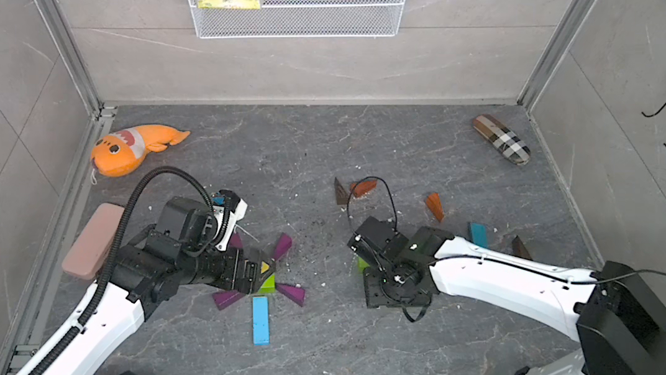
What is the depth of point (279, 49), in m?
1.13
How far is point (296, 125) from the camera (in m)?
1.19
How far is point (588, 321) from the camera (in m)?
0.44
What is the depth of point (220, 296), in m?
0.87
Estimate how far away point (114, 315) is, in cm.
50.0
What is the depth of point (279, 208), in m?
1.02
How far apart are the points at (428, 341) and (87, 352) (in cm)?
62.0
